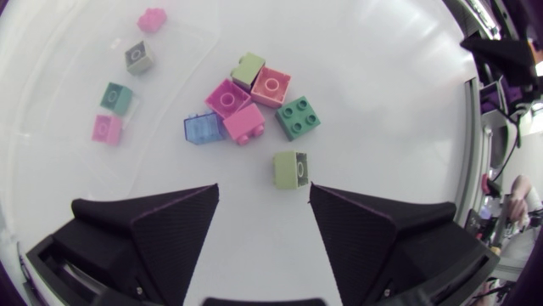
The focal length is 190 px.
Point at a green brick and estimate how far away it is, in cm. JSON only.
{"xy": [297, 117], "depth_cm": 17.7}
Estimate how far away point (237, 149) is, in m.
0.187
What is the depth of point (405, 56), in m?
0.222
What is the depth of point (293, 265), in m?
0.171
